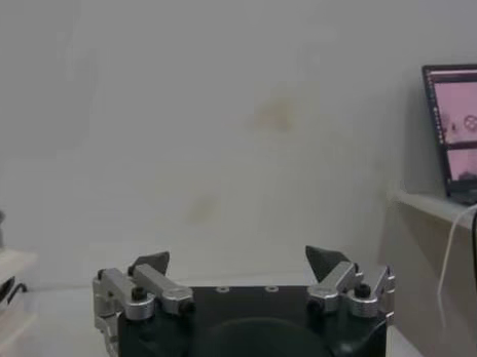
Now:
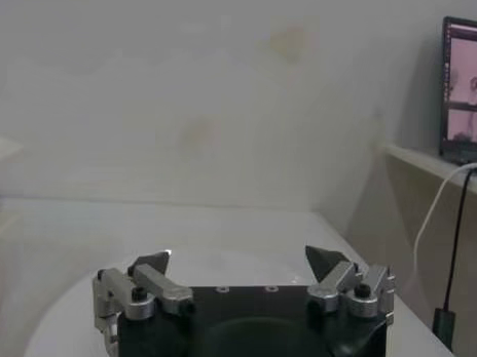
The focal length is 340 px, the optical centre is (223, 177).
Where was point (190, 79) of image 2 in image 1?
[191, 161]
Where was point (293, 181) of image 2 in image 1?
[306, 241]
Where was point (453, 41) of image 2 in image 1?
[437, 86]
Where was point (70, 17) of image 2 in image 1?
[81, 126]
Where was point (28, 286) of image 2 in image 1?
out of view
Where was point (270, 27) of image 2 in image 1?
[257, 104]
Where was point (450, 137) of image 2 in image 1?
[455, 178]
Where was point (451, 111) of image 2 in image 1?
[450, 152]
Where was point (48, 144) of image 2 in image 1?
[72, 237]
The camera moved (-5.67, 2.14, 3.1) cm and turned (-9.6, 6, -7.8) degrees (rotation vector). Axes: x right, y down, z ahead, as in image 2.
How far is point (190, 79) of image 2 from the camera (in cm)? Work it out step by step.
Match in image 1: (191, 161)
Lens distortion: small
With the camera's turn undone = (191, 161) rotated by (9.6, -6, 7.8) degrees = (160, 95)
Parallax in x = 160 − 190 = -30 px
Pixels from centre = 160 − 223 = -63 px
Depth = (focal length × move right − pixels from centre × move ahead) ÷ parallax = (340 × (-5.67) − (-63) × 3.1) ÷ (-30) = (-1927.8 − (-195.3)) ÷ (-30) = -1732.5 ÷ (-30) = 57.8 cm
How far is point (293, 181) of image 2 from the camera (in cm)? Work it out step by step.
Match in image 1: (306, 241)
Lens distortion: small
With the camera's turn undone = (306, 241) rotated by (9.6, -6, 7.8) degrees = (263, 191)
Parallax in x = 263 − 293 = -30 px
Pixels from centre = 263 − 223 = 40 px
Depth = (focal length × move right − pixels from centre × move ahead) ÷ parallax = (340 × (-5.67) − 40 × 3.1) ÷ (-30) = (-1927.8 − 124) ÷ (-30) = -2051.8 ÷ (-30) = 68.4 cm
